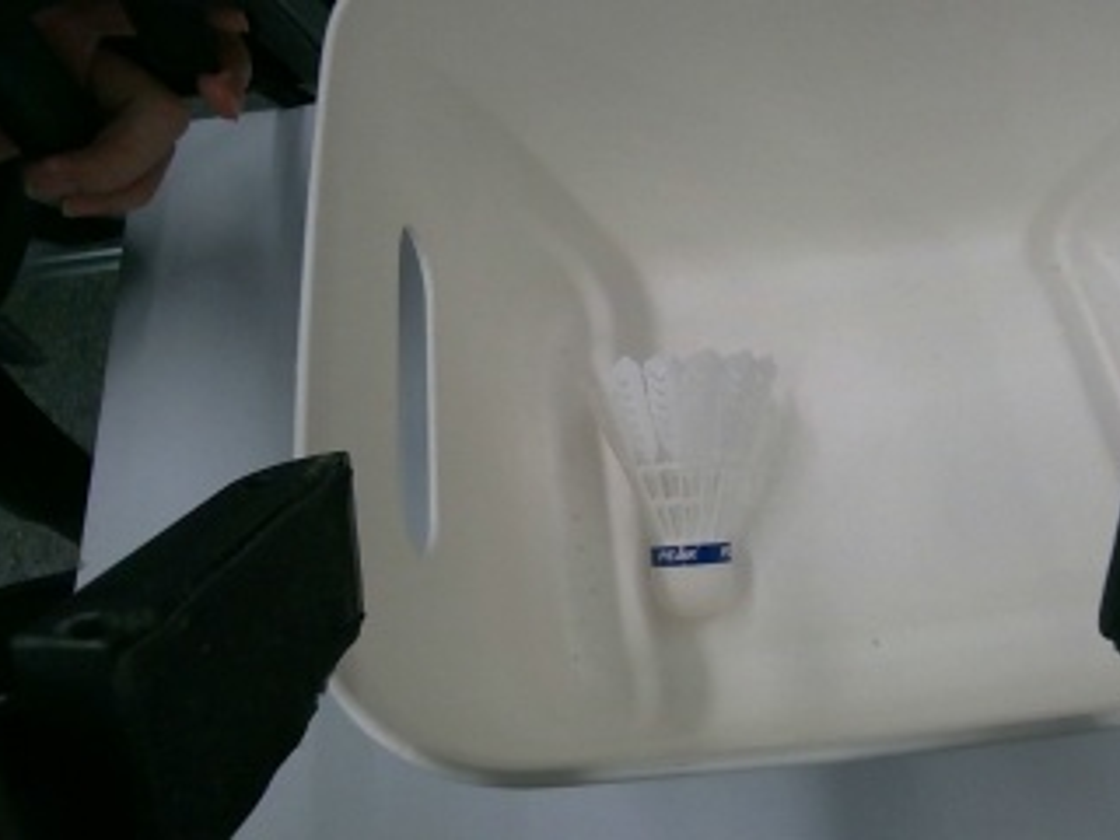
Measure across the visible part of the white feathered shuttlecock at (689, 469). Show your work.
True size ≈ 8.3 cm
Opposite edges: (689, 358), (689, 614)
Apparent size = 614 − 358 = 256 px
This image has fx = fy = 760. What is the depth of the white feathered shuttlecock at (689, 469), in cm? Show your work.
Depth = focal length × true size / apparent size = 760 × 8.3 / 256 = 24.6 cm
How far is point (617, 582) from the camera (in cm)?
25.1
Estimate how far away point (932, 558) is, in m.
0.254
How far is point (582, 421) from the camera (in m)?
0.270
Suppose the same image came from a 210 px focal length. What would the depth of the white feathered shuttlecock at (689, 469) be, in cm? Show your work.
Depth = focal length × true size / apparent size = 210 × 8.3 / 256 = 6.8 cm
